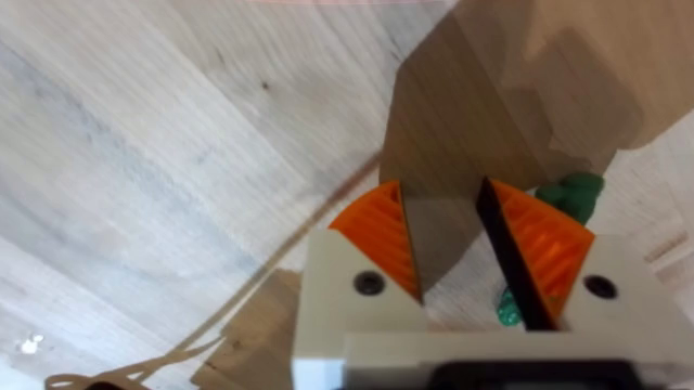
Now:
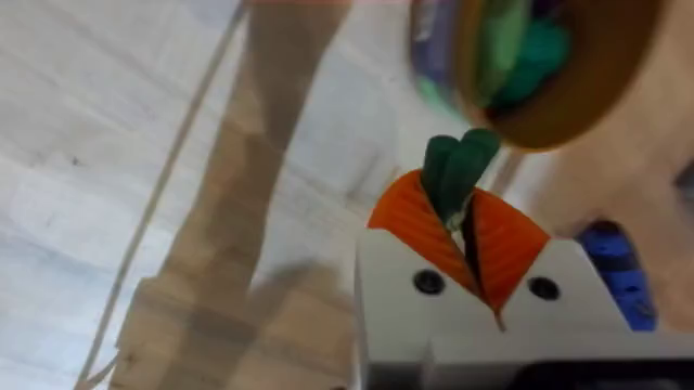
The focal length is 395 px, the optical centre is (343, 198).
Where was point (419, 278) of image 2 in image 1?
on the gripper
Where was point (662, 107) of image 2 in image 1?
out of view
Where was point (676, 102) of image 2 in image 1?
out of view
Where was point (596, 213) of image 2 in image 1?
out of view
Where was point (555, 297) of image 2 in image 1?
on the gripper
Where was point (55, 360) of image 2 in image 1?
[160, 318]
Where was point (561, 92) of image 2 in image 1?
out of view
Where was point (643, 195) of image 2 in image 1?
out of view
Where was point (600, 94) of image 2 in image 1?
out of view
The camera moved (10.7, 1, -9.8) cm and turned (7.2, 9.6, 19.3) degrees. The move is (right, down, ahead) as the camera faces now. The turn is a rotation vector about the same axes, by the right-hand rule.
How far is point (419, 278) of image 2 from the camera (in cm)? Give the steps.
In image 1: it moves with the camera, so can't triangulate
Estimated depth ≈ 11.1 cm
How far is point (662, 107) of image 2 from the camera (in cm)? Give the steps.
In image 1: out of view, so can't triangulate
Estimated depth ≈ 41.8 cm
